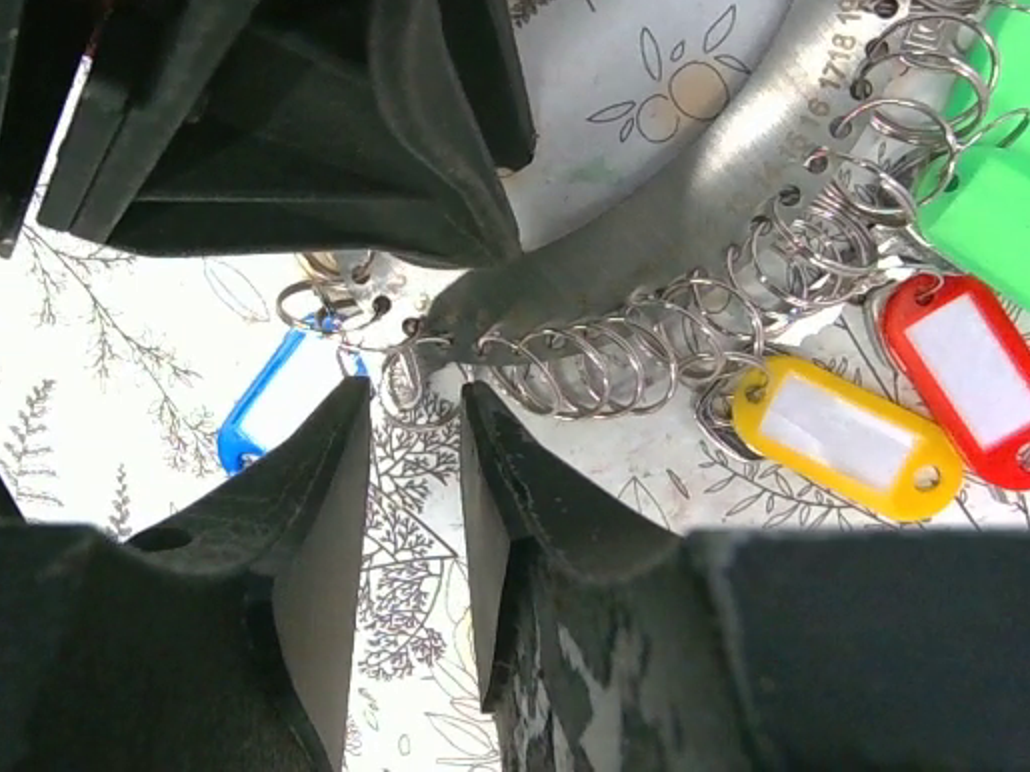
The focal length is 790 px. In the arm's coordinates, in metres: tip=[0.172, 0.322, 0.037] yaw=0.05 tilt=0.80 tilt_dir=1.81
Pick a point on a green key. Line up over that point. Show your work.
Green key: pixel (985, 221)
Spot straight below the gripper: (439, 370)
Error right in the image ≈ 0.106 m
Error up in the image ≈ 0.034 m
Image right, in the arm's axes = (cos(yaw), sin(yaw)) = (cos(0.05), sin(0.05)) = (0.999, 0.050)
Image up, in the arm's axes = (-sin(yaw), cos(yaw)) = (-0.050, 0.999)
Move = error right · image right + error up · image up = 0.106 · (0.999, 0.050) + 0.034 · (-0.050, 0.999) = (0.104, 0.039) m
Goal = tip + move = (0.172, 0.322) + (0.104, 0.039) = (0.276, 0.361) m
Length of the move = √(0.104² + 0.039²) = 0.111 m
Lined up already (within 0.02 m)? 0.111 ≥ 0.02, so no
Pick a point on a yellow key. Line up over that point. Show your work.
Yellow key: pixel (857, 443)
Spot straight below the gripper: (439, 370)
Error right in the image ≈ 0.088 m
Error up in the image ≈ -0.012 m
Image right, in the arm's axes = (cos(yaw), sin(yaw)) = (cos(0.05), sin(0.05)) = (0.999, 0.050)
Image up, in the arm's axes = (-sin(yaw), cos(yaw)) = (-0.050, 0.999)
Move = error right · image right + error up · image up = 0.088 · (0.999, 0.050) + (-0.012) · (-0.050, 0.999) = (0.089, -0.008) m
Goal = tip + move = (0.172, 0.322) + (0.089, -0.008) = (0.261, 0.314) m
Length of the move = √(0.089² + (-0.008)²) = 0.089 m
Lined up already (within 0.02 m)? 0.089 ≥ 0.02, so no
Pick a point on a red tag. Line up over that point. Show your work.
Red tag: pixel (973, 367)
Spot straight below the gripper: (439, 370)
Error right in the image ≈ 0.109 m
Error up in the image ≈ 0.005 m
Image right, in the arm's axes = (cos(yaw), sin(yaw)) = (cos(0.05), sin(0.05)) = (0.999, 0.050)
Image up, in the arm's axes = (-sin(yaw), cos(yaw)) = (-0.050, 0.999)
Move = error right · image right + error up · image up = 0.109 · (0.999, 0.050) + 0.005 · (-0.050, 0.999) = (0.109, 0.010) m
Goal = tip + move = (0.172, 0.322) + (0.109, 0.010) = (0.281, 0.332) m
Length of the move = √(0.109² + 0.010²) = 0.109 m
Lined up already (within 0.02 m)? 0.109 ≥ 0.02, so no
